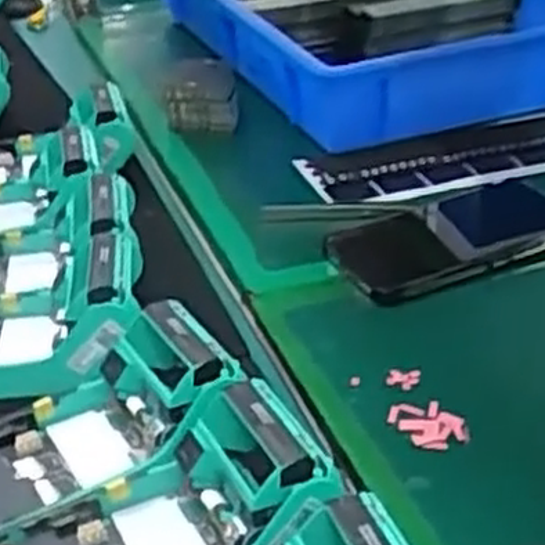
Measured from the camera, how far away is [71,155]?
0.693m

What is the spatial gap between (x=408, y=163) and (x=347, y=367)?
252 mm

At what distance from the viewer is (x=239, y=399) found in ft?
1.477

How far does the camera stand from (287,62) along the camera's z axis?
2.593 ft

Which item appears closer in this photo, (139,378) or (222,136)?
(139,378)

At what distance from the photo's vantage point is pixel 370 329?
59.7 cm

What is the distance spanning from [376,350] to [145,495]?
17.6 cm

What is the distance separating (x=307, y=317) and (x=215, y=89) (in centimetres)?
29.4

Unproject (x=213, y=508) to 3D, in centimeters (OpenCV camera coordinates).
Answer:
(-2.7, 10.8, 44.2)

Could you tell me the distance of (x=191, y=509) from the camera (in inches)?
17.94

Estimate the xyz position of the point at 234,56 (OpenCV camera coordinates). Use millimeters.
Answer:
(-36, -201, 925)

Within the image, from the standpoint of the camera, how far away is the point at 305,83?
80.6 cm

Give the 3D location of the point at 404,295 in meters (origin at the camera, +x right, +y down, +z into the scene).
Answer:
(0.082, 0.014, 0.616)

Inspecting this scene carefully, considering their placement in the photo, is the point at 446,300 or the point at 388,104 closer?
the point at 446,300

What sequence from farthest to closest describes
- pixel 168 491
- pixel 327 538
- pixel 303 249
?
pixel 303 249, pixel 168 491, pixel 327 538

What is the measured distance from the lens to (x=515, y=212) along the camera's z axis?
71.8 centimetres

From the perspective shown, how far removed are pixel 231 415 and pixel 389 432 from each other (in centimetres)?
10.0

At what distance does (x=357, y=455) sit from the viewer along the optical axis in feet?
1.646

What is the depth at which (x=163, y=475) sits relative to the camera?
0.465 metres

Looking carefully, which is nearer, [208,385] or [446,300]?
[208,385]

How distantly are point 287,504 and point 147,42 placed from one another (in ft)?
2.532

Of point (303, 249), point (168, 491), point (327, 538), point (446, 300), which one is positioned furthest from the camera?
point (303, 249)

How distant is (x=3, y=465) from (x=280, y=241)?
0.280 m
